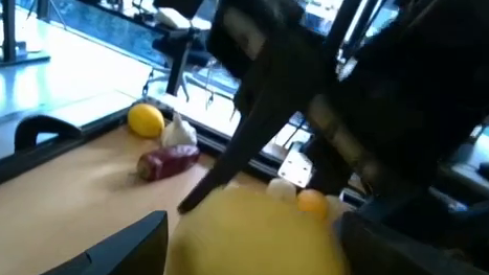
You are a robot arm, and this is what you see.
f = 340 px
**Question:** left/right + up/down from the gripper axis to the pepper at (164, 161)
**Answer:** 9.6cm left, 9.9cm down

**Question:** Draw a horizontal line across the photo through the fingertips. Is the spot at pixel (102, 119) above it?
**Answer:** yes

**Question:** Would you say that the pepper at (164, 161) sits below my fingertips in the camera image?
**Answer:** no

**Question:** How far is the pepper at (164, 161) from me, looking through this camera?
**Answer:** 47.9cm

